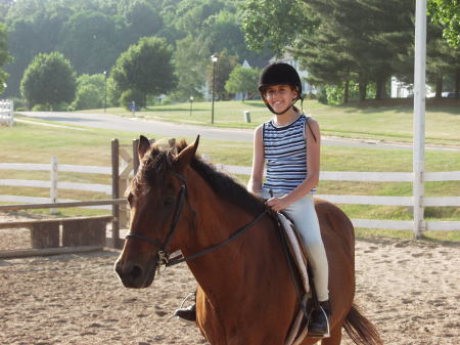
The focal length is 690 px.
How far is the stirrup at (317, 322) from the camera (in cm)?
456.6
